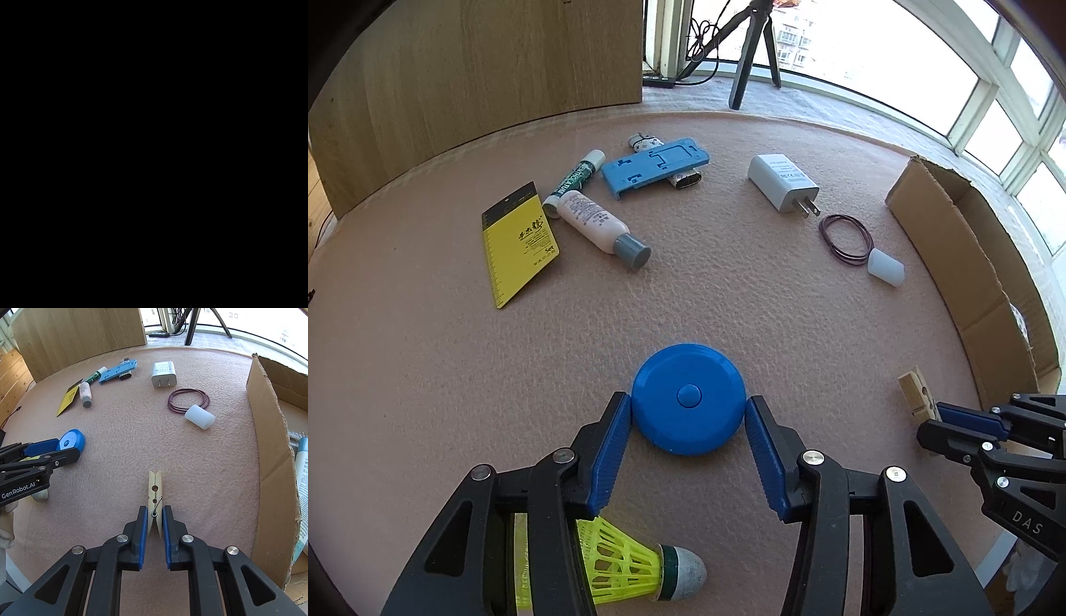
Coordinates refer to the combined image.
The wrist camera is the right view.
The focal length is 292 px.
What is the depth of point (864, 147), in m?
0.29
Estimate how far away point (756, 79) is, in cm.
36.7
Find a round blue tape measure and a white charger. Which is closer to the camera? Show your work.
Round blue tape measure: at (687, 375), depth: about 12.3 cm
White charger: at (782, 182), depth: about 18.3 cm
Comparison: 12.3 < 18.3
Closer: round blue tape measure
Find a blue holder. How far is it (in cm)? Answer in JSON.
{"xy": [657, 164], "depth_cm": 19.2}
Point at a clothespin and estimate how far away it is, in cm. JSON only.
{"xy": [917, 393], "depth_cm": 12.8}
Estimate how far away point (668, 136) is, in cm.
23.5
